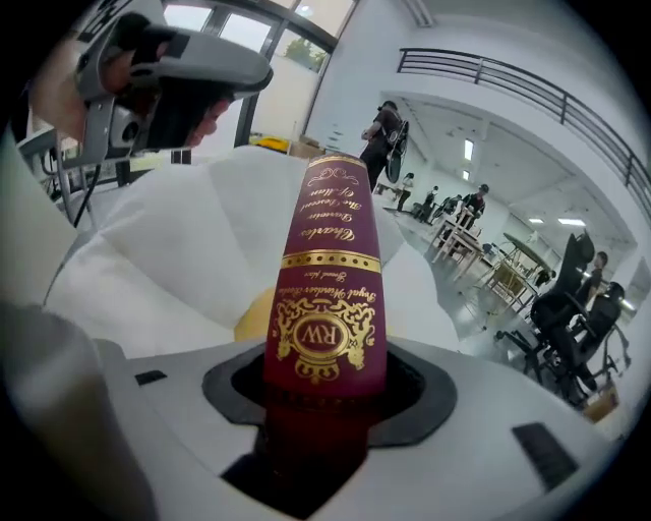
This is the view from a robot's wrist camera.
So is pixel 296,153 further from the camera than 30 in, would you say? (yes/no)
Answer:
yes
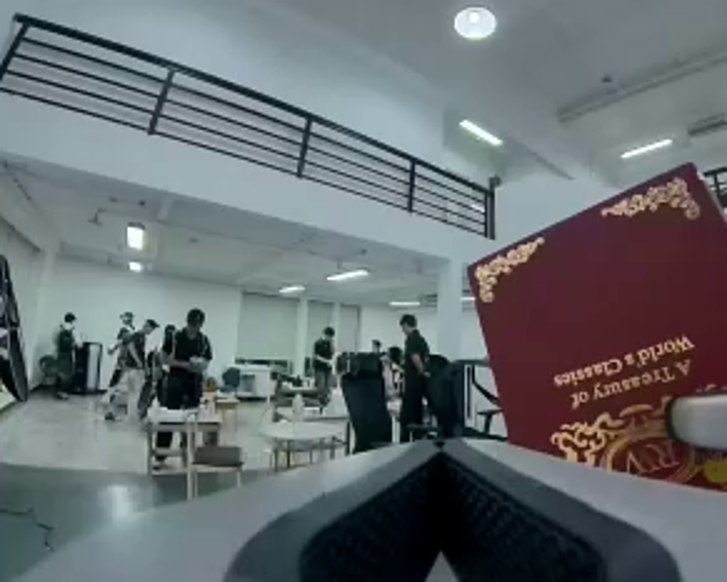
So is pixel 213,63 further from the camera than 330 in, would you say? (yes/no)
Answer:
no
